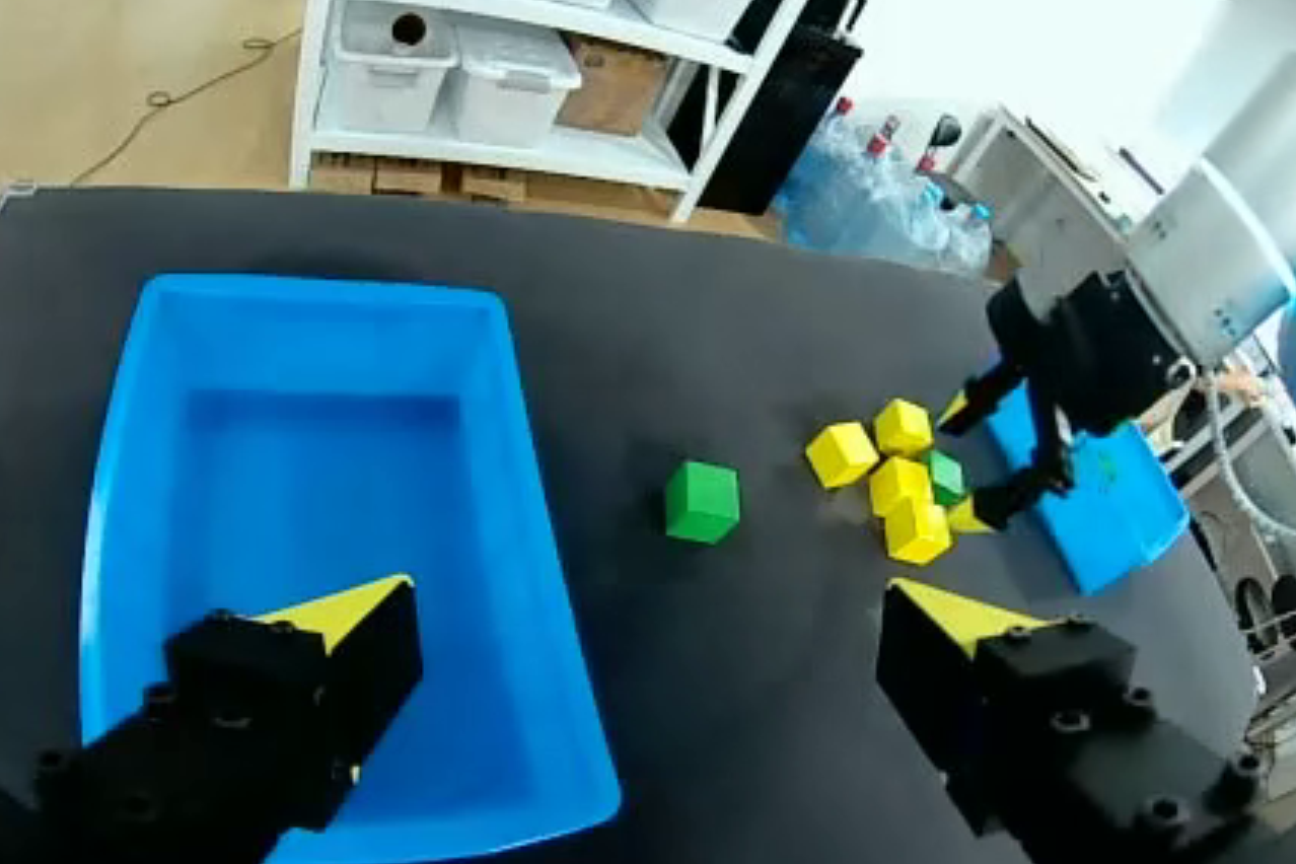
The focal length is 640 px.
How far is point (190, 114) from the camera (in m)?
1.368
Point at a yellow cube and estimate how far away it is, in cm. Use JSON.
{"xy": [844, 454], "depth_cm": 38.3}
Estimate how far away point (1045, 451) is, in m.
0.321
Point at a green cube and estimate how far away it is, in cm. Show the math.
Location: (701, 494)
Edge pixels: (702, 463), (702, 543)
Size in pixels = 543 - 463 = 80 px
Actual size ≈ 4.2 cm
Distance from the camera = focal length * actual size / size in pixels = 640 * 4.2 / 80 = 33.6 cm
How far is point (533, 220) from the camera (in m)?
0.454
